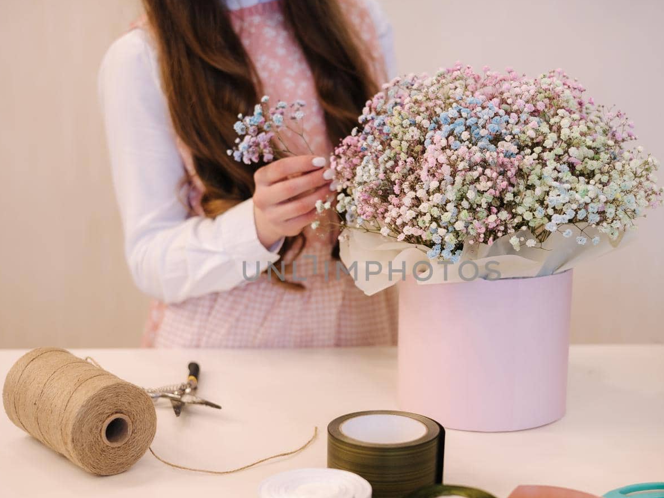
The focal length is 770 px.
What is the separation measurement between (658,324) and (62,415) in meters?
1.79

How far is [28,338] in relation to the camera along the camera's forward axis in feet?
7.35

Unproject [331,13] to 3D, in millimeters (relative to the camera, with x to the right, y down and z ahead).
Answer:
(0, -464, 1521)

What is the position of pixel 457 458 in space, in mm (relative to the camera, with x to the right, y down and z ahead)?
(149, 248, 895)

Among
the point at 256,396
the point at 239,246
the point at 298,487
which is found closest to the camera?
the point at 298,487

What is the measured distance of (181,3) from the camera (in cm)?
143

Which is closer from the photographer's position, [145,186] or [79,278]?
[145,186]

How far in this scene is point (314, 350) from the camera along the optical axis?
1.35 m

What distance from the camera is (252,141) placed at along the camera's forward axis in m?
1.06

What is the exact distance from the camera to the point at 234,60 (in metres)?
1.44

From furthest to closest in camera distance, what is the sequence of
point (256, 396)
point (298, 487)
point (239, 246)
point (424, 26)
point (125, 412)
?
1. point (424, 26)
2. point (239, 246)
3. point (256, 396)
4. point (125, 412)
5. point (298, 487)

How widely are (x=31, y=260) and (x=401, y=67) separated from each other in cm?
116

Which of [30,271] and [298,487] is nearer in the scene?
[298,487]

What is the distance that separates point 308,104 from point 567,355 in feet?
2.44

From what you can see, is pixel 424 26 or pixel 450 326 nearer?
pixel 450 326

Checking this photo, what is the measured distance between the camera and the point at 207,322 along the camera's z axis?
1.50 metres

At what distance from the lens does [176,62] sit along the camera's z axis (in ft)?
4.63

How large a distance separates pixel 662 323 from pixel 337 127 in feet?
4.08

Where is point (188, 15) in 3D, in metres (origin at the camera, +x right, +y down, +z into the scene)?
(-0.26, -0.43, 1.43)

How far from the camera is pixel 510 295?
0.92 metres

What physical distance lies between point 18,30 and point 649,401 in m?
1.82

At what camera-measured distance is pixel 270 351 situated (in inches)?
52.9

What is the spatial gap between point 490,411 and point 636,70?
4.56 feet
